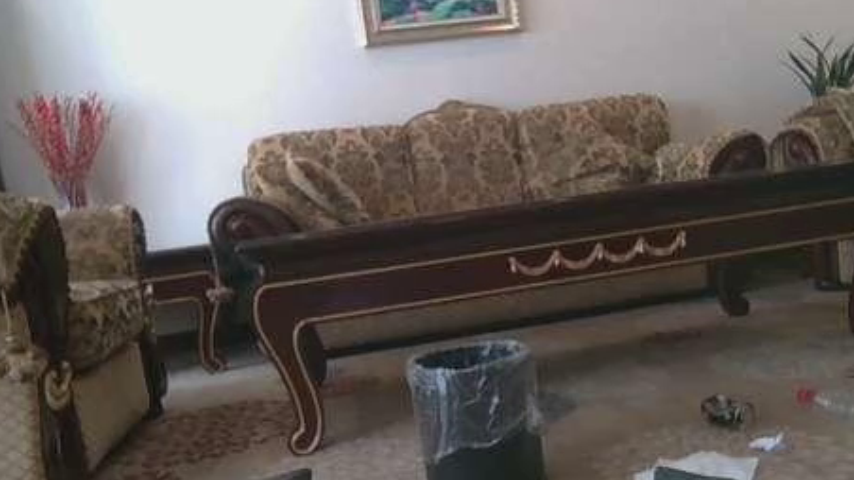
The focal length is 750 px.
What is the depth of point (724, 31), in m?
3.887
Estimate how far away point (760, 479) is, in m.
1.246
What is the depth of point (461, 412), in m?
1.223
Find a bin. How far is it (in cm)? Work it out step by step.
Location: (478, 426)
Endpoints: (420, 439), (541, 420)
Apparent span = √((541 - 420)² + (439 - 420)²) = 122 px
True span ≈ 20.8 cm
Distance = focal length × true span / apparent span = 750 × 20.8 / 122 = 127.9 cm
